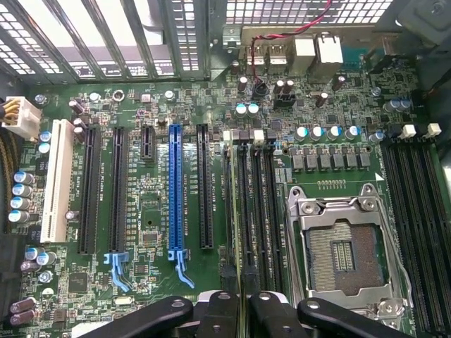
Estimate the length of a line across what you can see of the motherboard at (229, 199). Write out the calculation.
True span ≈ 26.6 cm
Edges: (20, 201), (391, 199)
Span in the image = √((391 - 20)² + (201 - 199)²) = 371 px
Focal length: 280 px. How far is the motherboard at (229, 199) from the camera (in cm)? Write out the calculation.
Depth = focal length × true span / span in the image = 280 × 26.6 / 371 = 20.1 cm
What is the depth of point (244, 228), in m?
0.20
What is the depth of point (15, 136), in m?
0.20
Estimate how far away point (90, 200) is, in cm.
19.5
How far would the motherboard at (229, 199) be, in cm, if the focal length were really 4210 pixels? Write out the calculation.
Depth = focal length × true span / span in the image = 4210 × 26.6 / 371 = 301.8 cm
